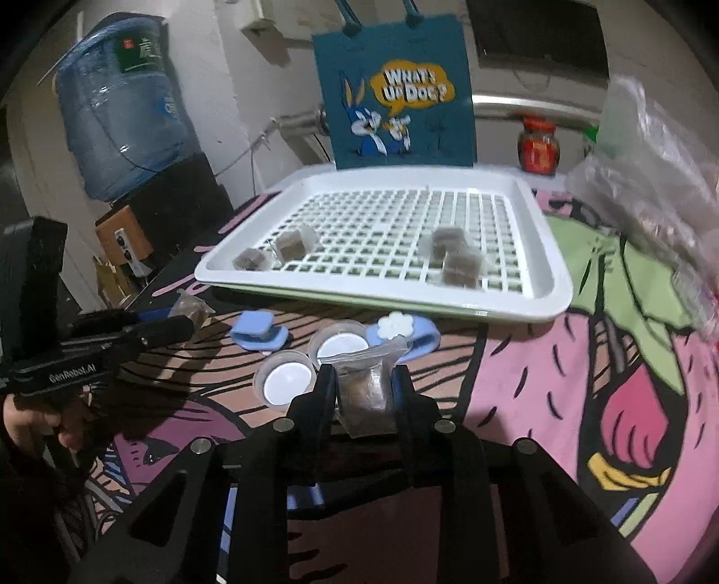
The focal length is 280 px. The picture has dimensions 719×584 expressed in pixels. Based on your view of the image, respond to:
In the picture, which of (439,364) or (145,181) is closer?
(439,364)

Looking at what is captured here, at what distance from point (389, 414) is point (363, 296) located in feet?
0.239

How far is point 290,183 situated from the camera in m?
0.515

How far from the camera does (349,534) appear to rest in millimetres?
95

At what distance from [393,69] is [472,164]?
0.212 m

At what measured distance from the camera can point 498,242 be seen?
0.222 metres

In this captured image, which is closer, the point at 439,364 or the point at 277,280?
the point at 439,364

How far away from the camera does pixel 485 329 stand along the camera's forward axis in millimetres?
171

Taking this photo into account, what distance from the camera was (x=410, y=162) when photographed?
1.427 feet

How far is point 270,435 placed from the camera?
0.068 metres

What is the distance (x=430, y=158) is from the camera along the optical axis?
41.6 cm

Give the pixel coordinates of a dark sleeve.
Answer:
(18, 485)

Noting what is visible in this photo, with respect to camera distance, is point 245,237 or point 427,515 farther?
point 245,237

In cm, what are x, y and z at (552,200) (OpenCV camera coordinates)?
(25.9, -13.7, 28.9)

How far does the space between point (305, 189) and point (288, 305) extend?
23.0 centimetres

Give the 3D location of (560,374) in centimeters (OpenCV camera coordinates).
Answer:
(12.1, 4.5, 13.2)

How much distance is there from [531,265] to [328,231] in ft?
0.660

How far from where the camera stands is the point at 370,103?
39.0 cm
